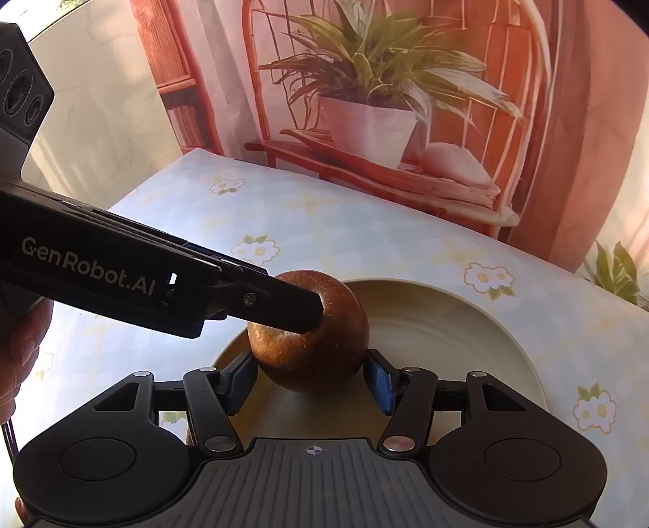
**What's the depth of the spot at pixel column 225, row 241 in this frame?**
28.3 centimeters

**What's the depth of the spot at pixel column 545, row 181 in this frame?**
24.9 centimeters

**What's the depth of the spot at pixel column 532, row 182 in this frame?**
26.0 centimeters

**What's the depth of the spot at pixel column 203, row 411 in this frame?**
6.9 centimeters

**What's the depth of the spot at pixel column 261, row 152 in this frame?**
51.2 centimeters

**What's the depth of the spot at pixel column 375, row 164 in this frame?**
38.0 centimeters

